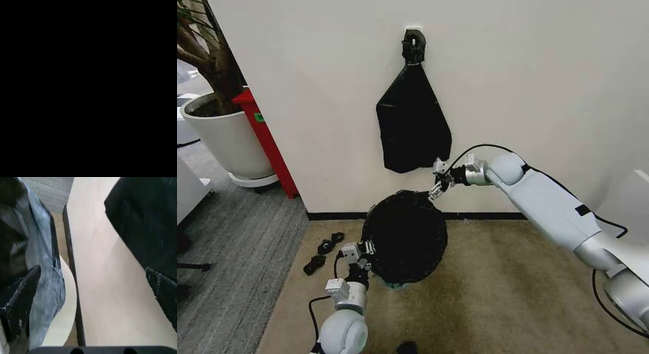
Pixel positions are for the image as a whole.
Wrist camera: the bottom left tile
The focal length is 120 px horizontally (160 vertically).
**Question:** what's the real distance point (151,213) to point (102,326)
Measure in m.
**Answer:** Looks like 0.29m.

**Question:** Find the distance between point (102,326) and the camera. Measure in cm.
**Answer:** That's 36cm.

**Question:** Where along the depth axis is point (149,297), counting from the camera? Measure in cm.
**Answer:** Point (149,297) sits about 24cm away.

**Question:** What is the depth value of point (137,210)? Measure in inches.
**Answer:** About 6in.

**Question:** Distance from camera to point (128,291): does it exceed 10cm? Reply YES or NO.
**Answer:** YES

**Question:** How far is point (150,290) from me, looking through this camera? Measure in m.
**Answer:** Its depth is about 0.24m.

